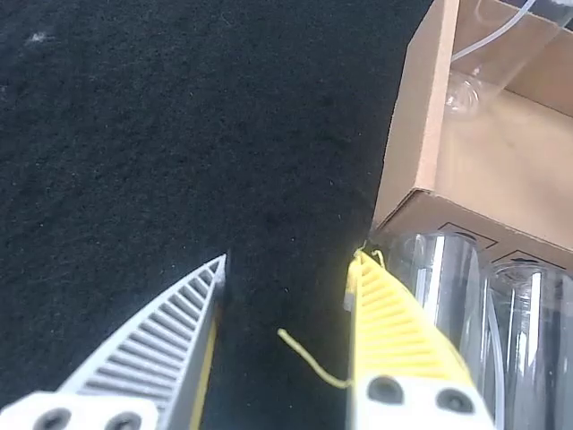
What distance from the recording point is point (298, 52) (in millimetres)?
263

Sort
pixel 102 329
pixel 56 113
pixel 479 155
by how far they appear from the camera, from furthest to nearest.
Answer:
1. pixel 479 155
2. pixel 56 113
3. pixel 102 329

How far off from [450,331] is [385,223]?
0.179 feet

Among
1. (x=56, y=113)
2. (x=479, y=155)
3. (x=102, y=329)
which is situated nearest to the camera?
(x=102, y=329)

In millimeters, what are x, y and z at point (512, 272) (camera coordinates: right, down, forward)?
(104, 28, 179)

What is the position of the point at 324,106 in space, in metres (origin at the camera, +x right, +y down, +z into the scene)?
(0.029, -0.062, 0.244)

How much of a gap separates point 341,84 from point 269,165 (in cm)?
8.1

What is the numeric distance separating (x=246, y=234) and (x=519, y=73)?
21.0cm

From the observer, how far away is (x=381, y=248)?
197 millimetres

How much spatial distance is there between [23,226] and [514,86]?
0.30 m

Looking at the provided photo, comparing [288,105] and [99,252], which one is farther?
[288,105]

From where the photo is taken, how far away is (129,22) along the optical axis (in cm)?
24.8

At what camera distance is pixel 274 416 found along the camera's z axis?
159 mm

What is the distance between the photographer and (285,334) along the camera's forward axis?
174 millimetres

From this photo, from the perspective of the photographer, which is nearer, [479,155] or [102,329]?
[102,329]

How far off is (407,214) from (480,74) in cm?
14.5

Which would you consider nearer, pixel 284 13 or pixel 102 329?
pixel 102 329

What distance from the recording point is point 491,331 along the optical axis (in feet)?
0.54

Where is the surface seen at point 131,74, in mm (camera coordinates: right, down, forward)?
(-81, -75, 228)

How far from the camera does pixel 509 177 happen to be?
0.24 meters

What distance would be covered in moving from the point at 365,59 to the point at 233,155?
0.12 m

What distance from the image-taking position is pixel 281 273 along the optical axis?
0.617 ft

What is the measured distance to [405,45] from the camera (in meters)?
0.29
